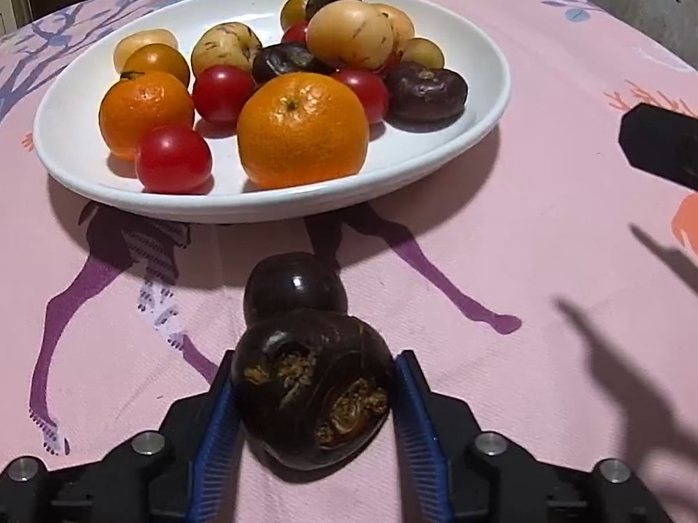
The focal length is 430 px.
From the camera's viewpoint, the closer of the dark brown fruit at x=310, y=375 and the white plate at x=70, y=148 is the dark brown fruit.
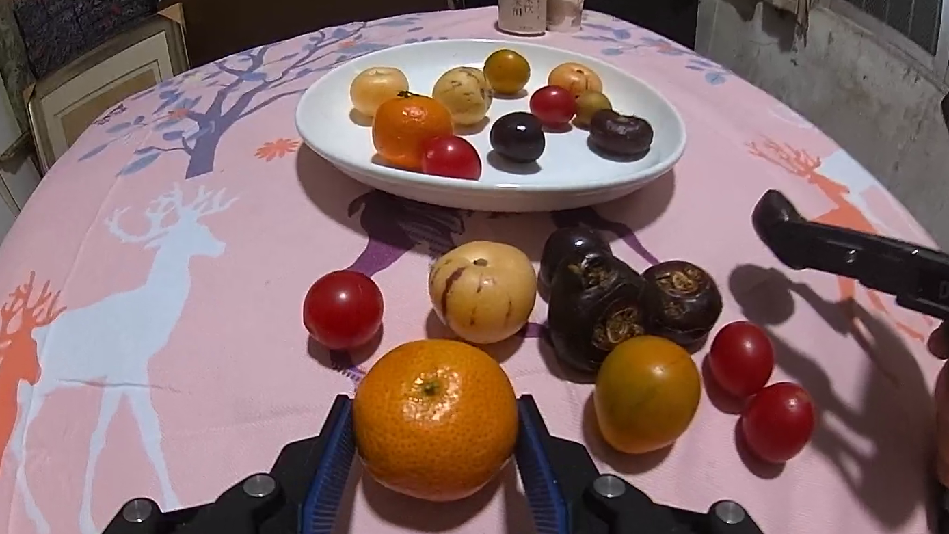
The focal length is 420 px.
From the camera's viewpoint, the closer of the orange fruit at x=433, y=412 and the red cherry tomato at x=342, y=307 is the orange fruit.
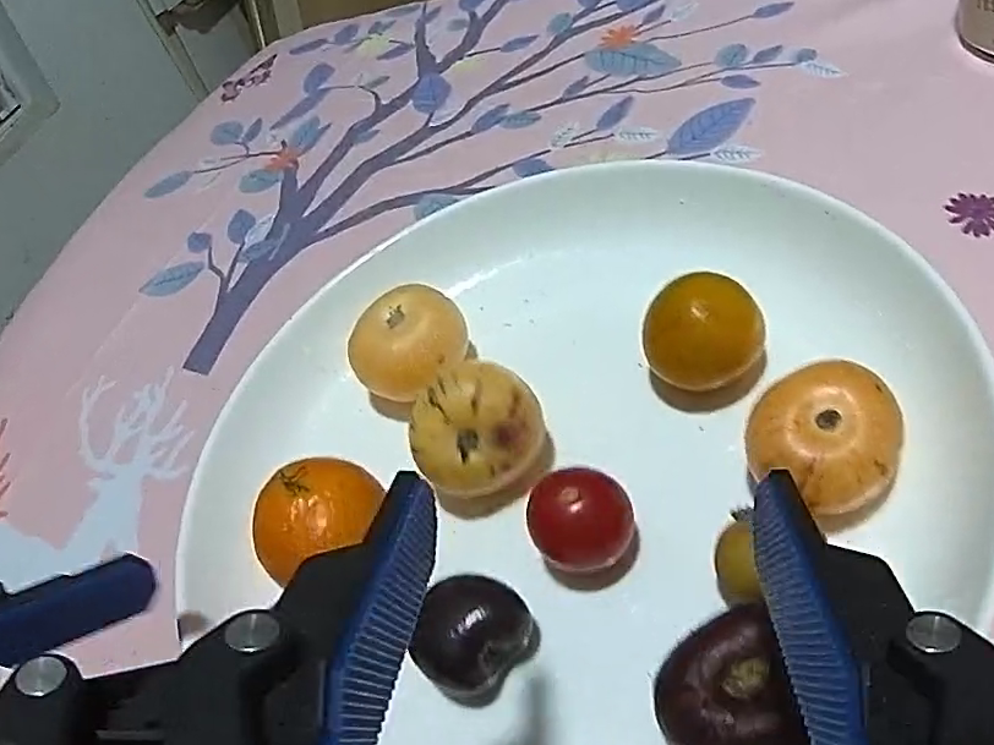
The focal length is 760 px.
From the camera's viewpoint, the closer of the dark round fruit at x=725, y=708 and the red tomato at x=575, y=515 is the dark round fruit.
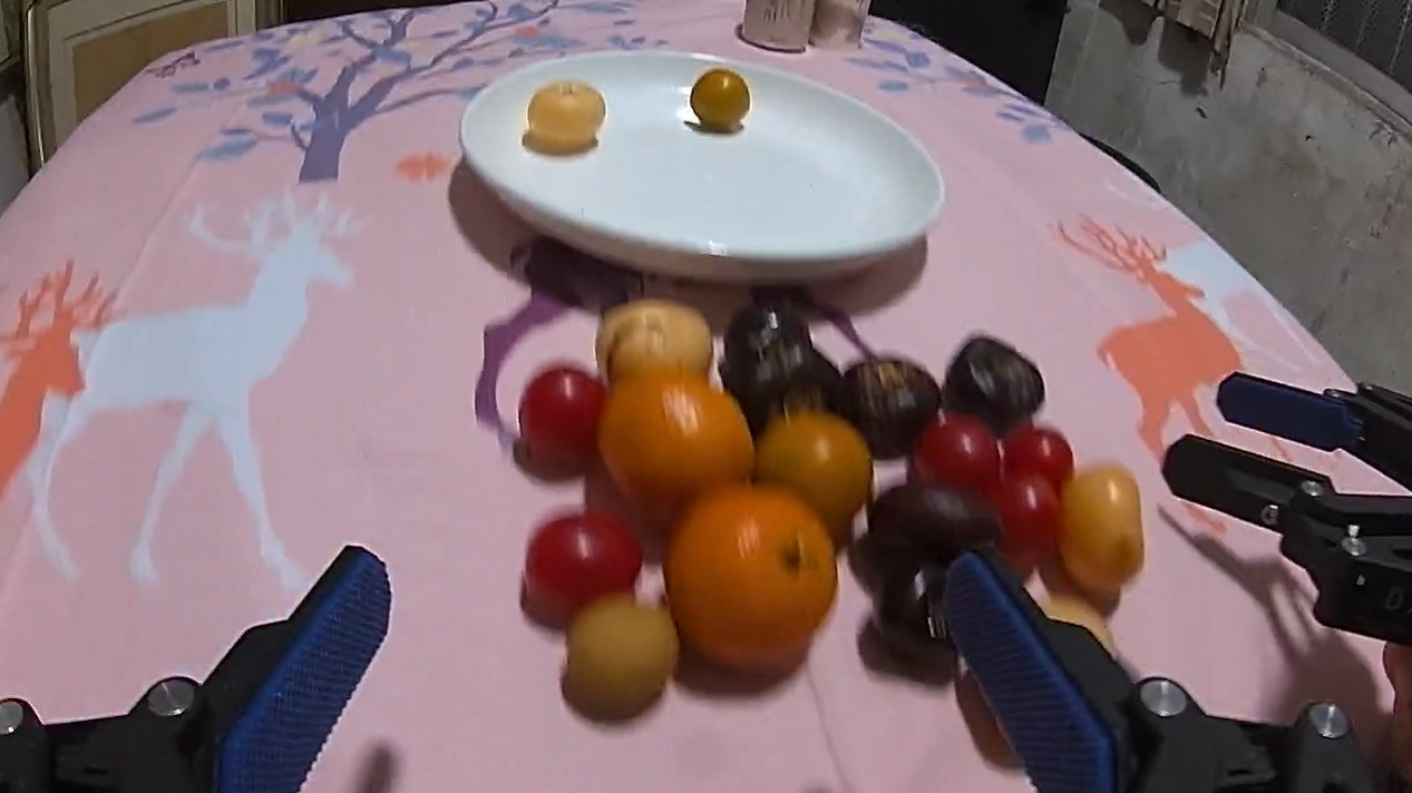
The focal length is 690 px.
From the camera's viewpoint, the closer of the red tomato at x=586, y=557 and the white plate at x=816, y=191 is the red tomato.
